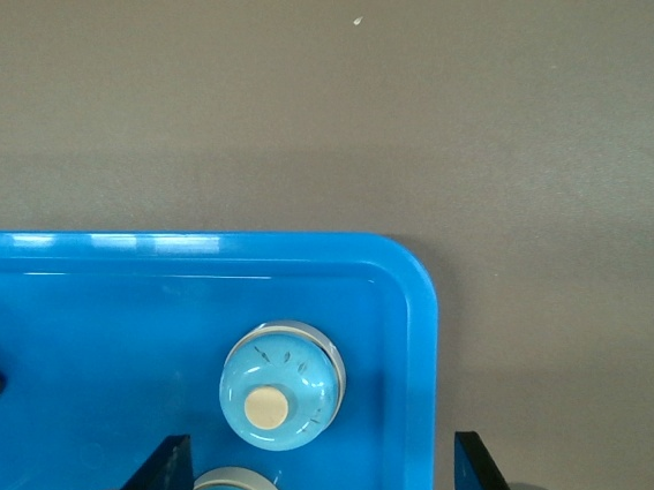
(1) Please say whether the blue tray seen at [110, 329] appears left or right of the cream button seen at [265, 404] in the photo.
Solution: left
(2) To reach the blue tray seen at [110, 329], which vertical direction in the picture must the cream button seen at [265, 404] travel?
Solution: up
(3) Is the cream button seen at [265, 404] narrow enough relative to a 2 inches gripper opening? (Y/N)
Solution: Y
